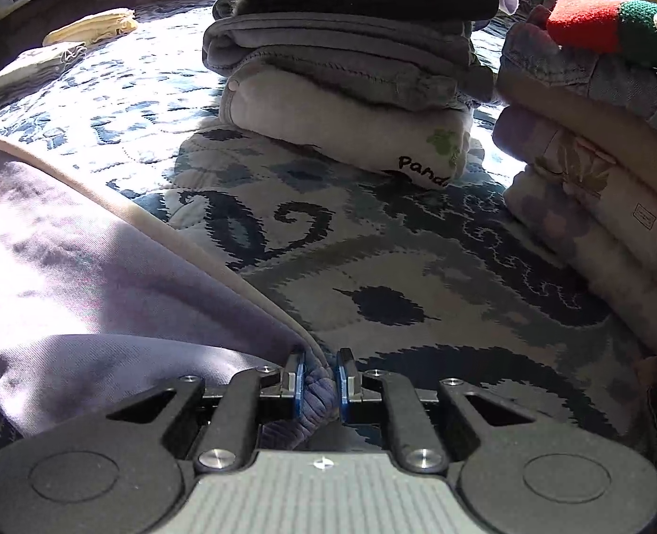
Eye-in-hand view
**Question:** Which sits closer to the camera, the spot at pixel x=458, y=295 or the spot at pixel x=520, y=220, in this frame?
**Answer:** spot at pixel x=458, y=295

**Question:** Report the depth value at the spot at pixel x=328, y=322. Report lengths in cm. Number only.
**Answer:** 18.4

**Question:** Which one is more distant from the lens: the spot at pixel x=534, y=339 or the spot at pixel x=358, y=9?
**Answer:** spot at pixel x=358, y=9

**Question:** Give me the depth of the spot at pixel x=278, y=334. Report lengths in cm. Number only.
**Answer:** 14.6

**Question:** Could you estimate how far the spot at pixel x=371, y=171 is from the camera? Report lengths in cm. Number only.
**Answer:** 25.8

